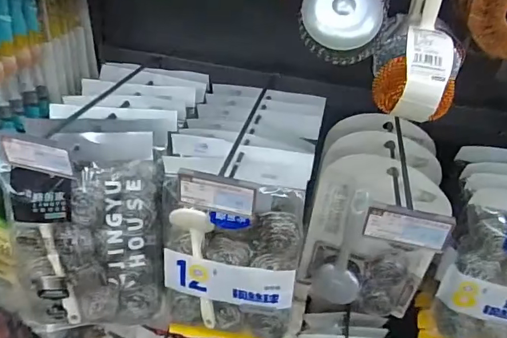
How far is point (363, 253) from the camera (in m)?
0.62
